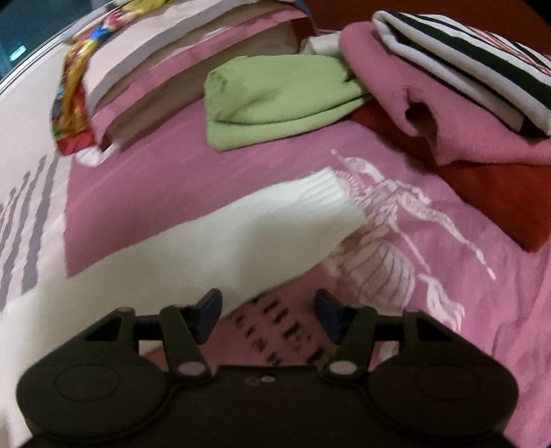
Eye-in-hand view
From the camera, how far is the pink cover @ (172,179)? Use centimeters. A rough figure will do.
It's 27 cm away.
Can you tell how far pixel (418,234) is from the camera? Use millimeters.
Roughly 154 mm.
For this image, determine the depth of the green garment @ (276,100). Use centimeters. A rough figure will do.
25 cm from the camera.
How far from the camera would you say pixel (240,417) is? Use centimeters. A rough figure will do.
The camera is 4 cm from pixel (240,417).
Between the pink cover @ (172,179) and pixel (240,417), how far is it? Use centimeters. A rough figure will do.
That's roughly 27 cm.
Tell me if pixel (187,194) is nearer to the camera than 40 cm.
yep
